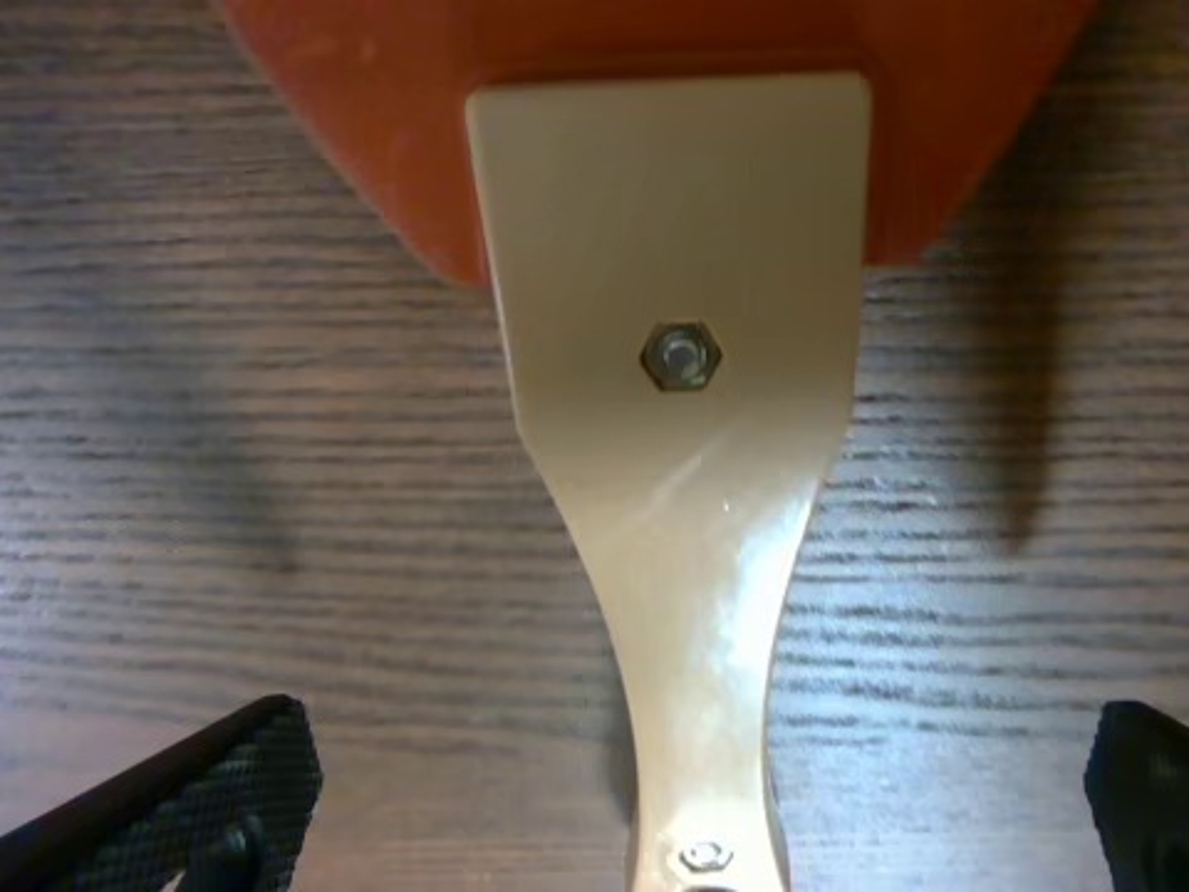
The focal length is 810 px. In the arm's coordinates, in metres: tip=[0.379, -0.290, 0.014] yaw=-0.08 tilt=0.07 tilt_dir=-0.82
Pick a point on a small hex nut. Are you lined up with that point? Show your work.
Small hex nut: pixel (679, 360)
Where the gripper would land: (690, 713)
Gap right in the picture ~ -0.001 m
Gap up in the picture ~ 0.046 m
Picture right, in the arm's axes = (cos(yaw), sin(yaw)) = (cos(-0.08), sin(-0.08)) = (0.997, -0.080)
Picture up, in the arm's axes = (-sin(yaw), cos(yaw)) = (0.080, 0.997)
Move = gap right * picture right + gap up * picture up = -0.001 * (0.997, -0.080) + 0.046 * (0.080, 0.997) = (0.003, 0.046) m
New position = tip + move = (0.379, -0.290) + (0.003, 0.046) = (0.382, -0.244) m
Length of the move = sqrt(0.003**2 + 0.046**2) = 0.046 m
Lined up (within 0.02 m)? 0.046 >= 0.02, so no
